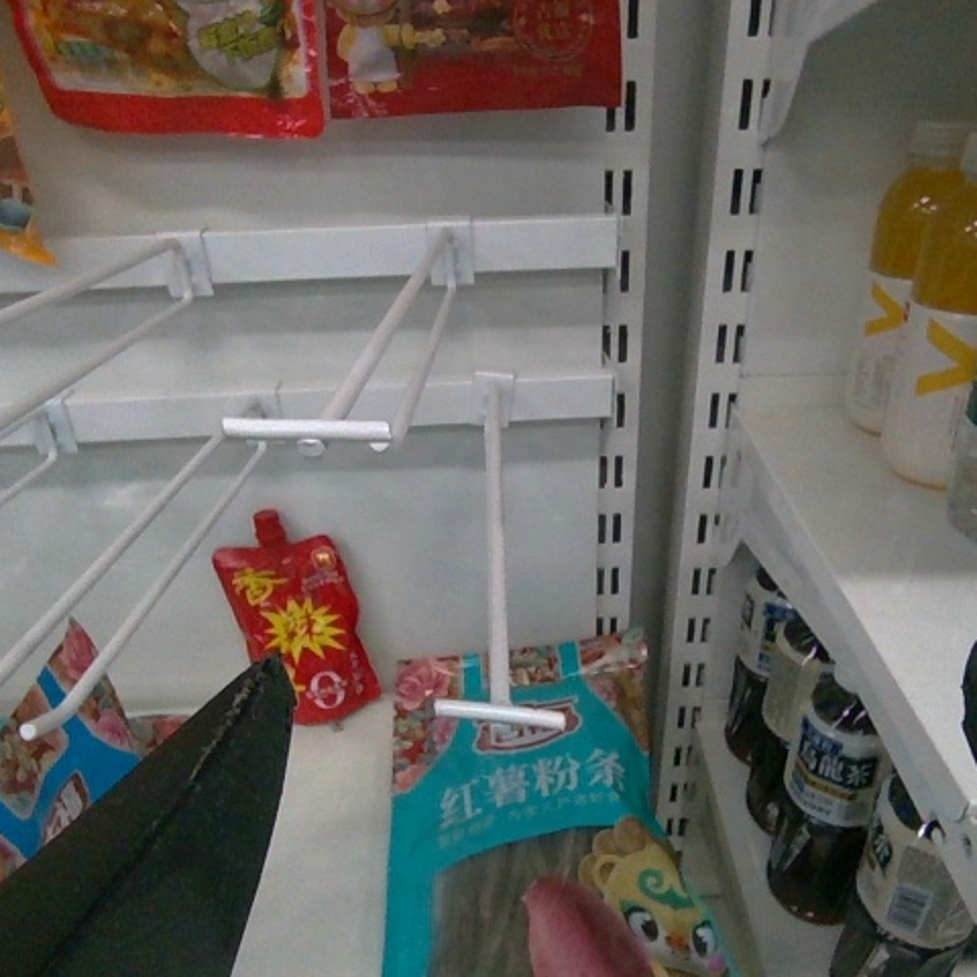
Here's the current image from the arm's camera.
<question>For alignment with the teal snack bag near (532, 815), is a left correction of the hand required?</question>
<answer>Yes</answer>
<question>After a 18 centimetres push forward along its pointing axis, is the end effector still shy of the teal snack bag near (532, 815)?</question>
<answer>Yes</answer>
